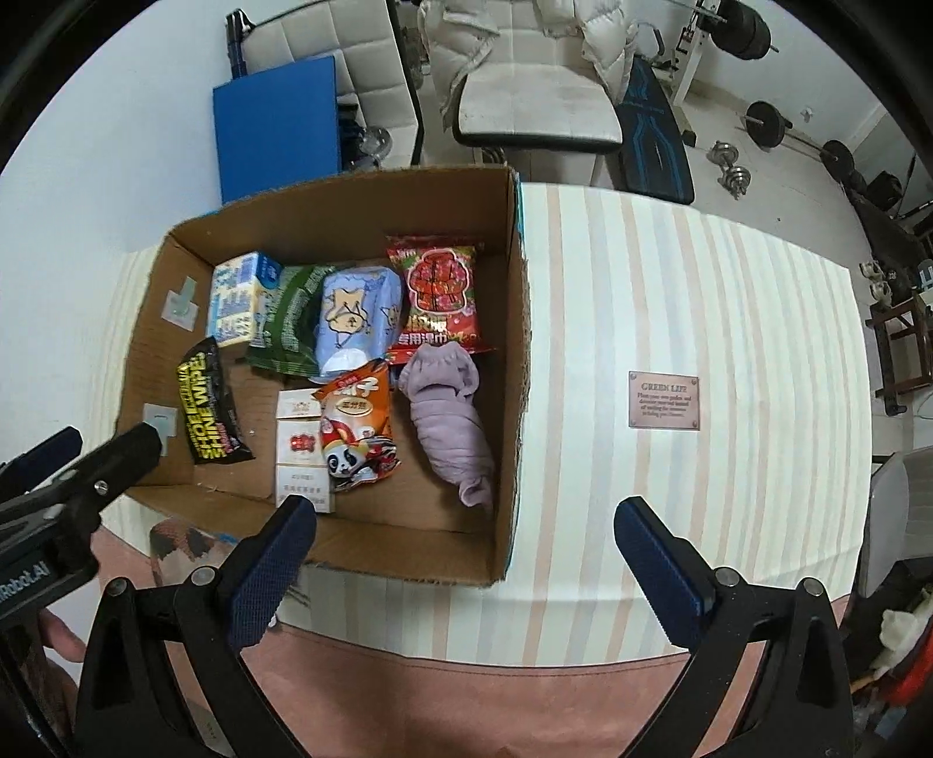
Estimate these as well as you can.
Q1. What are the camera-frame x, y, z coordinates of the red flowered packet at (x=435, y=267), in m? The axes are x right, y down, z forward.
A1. -0.021, -0.096, 0.264

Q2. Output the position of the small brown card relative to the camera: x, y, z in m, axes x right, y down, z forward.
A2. 0.167, 0.007, 0.269

